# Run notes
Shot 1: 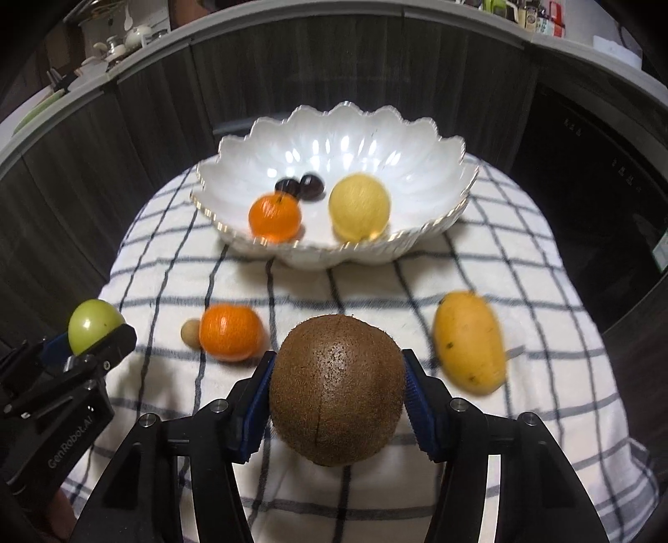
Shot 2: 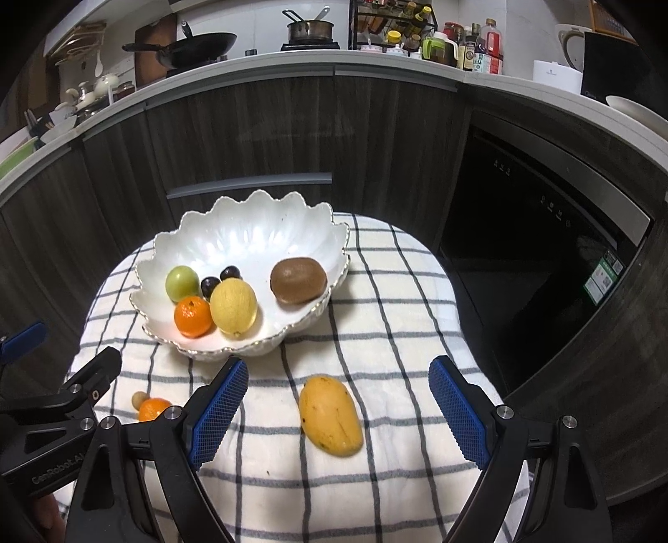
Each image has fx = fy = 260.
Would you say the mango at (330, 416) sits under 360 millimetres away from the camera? yes
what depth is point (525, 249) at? approx. 450 millimetres
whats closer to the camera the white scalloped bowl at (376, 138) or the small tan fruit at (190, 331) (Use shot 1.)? the small tan fruit
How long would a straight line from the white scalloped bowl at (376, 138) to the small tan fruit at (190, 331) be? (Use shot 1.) approx. 323 millimetres
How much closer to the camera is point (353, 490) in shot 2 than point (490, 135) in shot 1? 425 millimetres
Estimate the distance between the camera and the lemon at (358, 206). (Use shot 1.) approx. 195 millimetres
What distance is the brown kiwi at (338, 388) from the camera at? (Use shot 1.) approx. 82 millimetres
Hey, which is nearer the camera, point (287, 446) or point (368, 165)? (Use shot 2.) point (287, 446)
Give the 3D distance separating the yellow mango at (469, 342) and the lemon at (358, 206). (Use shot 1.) approx. 129 millimetres
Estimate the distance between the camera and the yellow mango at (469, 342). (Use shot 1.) approx. 147 millimetres
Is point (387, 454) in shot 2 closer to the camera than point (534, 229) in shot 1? yes
